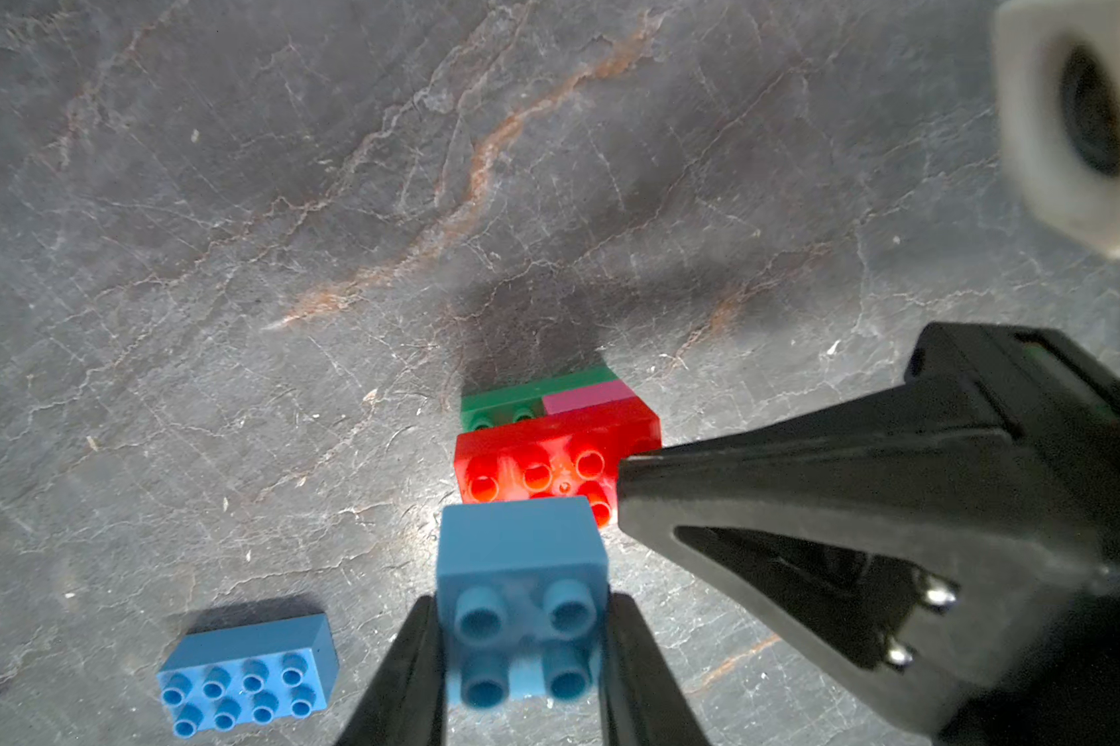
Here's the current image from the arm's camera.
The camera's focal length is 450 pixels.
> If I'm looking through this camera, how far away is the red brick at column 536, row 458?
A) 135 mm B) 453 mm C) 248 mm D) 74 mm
A
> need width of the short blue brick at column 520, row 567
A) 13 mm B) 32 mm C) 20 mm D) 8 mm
B
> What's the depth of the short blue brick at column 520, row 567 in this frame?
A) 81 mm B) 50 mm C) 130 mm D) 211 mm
A
